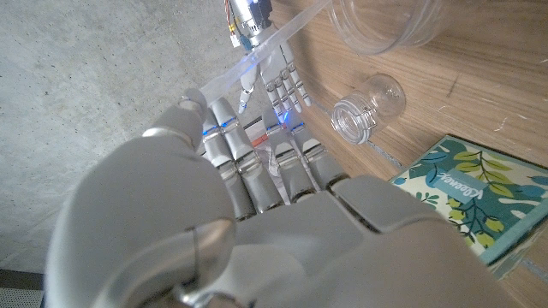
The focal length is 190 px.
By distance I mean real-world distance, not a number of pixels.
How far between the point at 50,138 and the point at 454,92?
1.143 m

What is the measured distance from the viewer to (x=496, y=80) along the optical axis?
7.57 inches

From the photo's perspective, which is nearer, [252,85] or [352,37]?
[352,37]

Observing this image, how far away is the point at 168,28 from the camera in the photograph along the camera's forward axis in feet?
2.231

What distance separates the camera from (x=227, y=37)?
2.564 ft

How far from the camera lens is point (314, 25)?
398 millimetres

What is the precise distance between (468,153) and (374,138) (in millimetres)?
192

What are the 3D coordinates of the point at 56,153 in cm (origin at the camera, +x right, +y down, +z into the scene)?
(-83.4, -1.7, 74.8)

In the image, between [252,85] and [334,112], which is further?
[252,85]

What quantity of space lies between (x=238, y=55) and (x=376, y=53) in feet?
2.646

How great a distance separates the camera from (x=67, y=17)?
0.562 metres

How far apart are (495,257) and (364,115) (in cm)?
18.9

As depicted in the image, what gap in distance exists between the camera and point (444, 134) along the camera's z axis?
0.273 meters

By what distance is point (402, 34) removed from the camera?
11.9 cm

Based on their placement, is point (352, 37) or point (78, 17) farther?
point (78, 17)

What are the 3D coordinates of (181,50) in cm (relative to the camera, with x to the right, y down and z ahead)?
(-33.7, -38.3, 73.5)

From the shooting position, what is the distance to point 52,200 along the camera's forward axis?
85.0 cm

